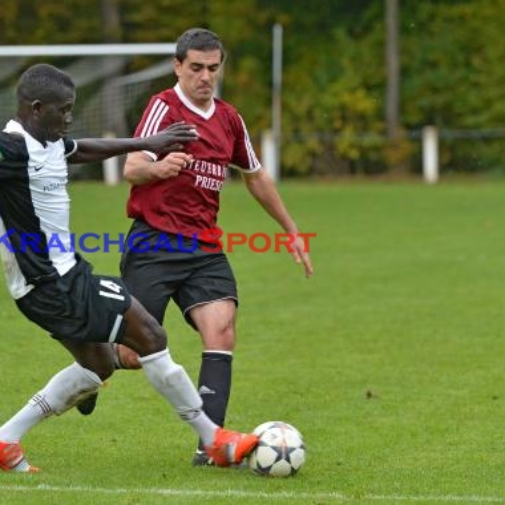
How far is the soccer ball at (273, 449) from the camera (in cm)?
1303.1
